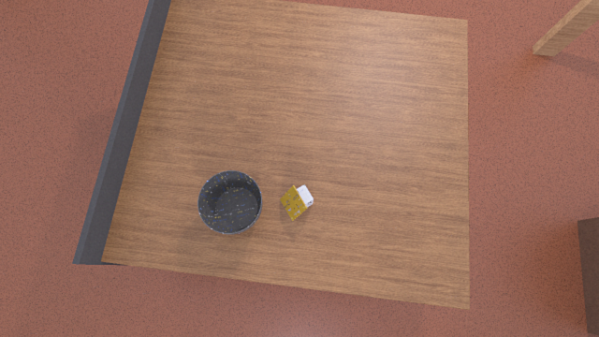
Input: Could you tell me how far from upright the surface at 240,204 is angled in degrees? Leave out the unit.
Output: 90
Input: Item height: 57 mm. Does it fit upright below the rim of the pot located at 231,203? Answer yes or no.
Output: Yes.
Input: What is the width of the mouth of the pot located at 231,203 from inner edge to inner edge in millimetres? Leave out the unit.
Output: 188
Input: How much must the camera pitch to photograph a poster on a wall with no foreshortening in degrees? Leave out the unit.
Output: 74
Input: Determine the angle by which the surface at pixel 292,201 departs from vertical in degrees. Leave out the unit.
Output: 31
